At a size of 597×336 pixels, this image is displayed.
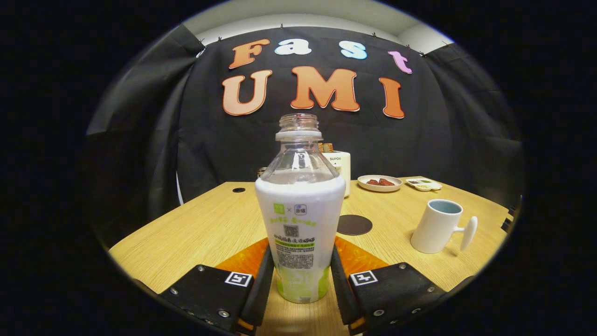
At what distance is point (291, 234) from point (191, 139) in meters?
0.877

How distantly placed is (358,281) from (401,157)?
87.0cm

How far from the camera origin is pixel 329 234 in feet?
0.310

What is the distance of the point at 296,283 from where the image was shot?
100 mm

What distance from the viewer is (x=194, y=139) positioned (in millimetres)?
669

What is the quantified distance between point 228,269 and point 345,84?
2.822 ft

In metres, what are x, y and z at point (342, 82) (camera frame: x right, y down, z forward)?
(0.206, -0.536, 0.628)

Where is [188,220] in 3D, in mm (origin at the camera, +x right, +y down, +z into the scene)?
(-282, 133, 286)

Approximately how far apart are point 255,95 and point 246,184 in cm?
50.1

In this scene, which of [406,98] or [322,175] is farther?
[406,98]

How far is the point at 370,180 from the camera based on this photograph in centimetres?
59.6

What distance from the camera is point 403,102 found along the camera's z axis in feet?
2.188

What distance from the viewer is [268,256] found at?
0.338 feet

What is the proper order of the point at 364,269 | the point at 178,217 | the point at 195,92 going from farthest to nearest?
the point at 195,92
the point at 178,217
the point at 364,269

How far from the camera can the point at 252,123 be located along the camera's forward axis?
0.673 metres

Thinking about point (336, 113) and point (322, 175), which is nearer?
point (322, 175)

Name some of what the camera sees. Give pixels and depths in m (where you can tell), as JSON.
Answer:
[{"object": "table", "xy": [195, 234], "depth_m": 0.237}, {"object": "white container", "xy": [341, 168]}, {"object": "small rectangular dish", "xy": [423, 185], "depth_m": 0.484}, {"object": "small round plate", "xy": [379, 183]}]

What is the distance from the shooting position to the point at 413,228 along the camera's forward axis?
0.246 m
